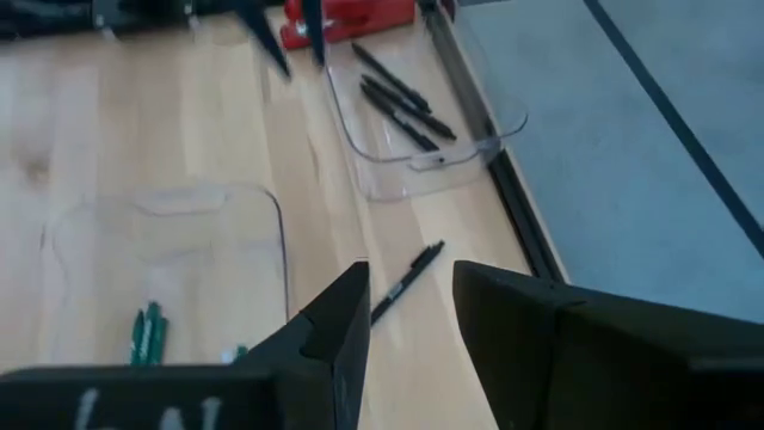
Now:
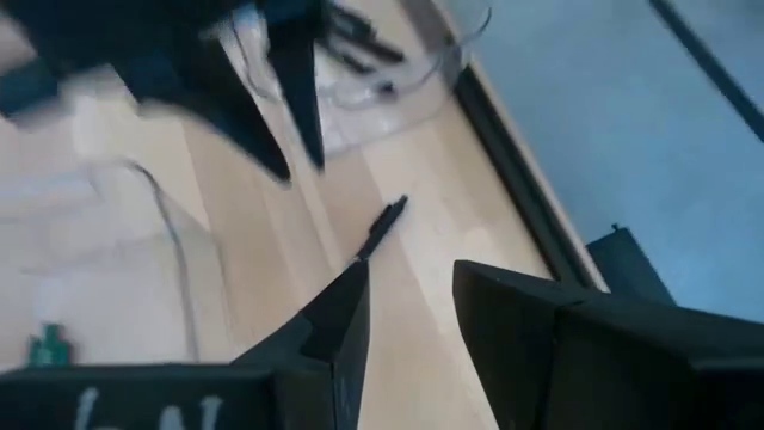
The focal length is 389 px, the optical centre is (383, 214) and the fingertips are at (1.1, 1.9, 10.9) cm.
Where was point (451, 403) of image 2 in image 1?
[465, 411]
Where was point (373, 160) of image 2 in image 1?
[419, 209]
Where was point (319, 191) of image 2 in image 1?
[373, 226]
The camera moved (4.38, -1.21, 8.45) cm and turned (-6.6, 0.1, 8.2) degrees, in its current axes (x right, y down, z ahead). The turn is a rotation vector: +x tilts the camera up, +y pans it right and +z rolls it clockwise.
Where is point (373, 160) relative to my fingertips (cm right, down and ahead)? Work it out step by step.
In image 1: (419, 209)
Lens distortion: small
With the camera's turn undone = (419, 209) rotated by (6.6, -0.1, -8.2) degrees = (414, 159)
Shift in x = 414 − 373 = 41 px
Pixels from centre = 414 − 383 = 31 px
Depth = (focal length × move right − pixels from centre × move ahead) / shift = (389 × 4.38 − 31 × 8.45) / 41 = (1703.82 − 261.95) / 41 = 1441.87 / 41 = 35.2 cm
Right of the camera = (x − centre x) × depth / focal length = (373 − 383) × 35.2 / 389 = -0.9 cm
Down from the camera = (y − centre y) × depth / focal length = (160 − 214) × 35.2 / 389 = -4.9 cm
From the fingertips = (right, down, depth) − fingertips = (-0.9, -4.9, 35.2) − (1.1, 1.9, 10.9) = (-2.0, -6.8, 24.3) cm
If I closed now, would that point be between the fingertips? no
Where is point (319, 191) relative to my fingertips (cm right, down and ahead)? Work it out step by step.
In image 1: (373, 226)
Lens distortion: small
With the camera's turn undone = (373, 226) rotated by (6.6, -0.1, -8.2) degrees = (371, 183)
Shift in x = 371 − 319 = 52 px
Pixels from centre = 371 − 383 = -12 px
Depth = (focal length × move right − pixels from centre × move ahead) / shift = (389 × 4.38 − (-12) × 8.45) / 52 = (1703.82 − (-101.4)) / 52 = 1805.22 / 52 = 34.7 cm
Right of the camera = (x − centre x) × depth / focal length = (319 − 383) × 34.7 / 389 = -5.7 cm
Down from the camera = (y − centre y) × depth / focal length = (191 − 214) × 34.7 / 389 = -2.1 cm
From the fingertips = (right, down, depth) − fingertips = (-5.7, -2.1, 34.7) − (1.1, 1.9, 10.9) = (-6.8, -4.0, 23.8) cm
If I closed now, would that point be between the fingertips? no
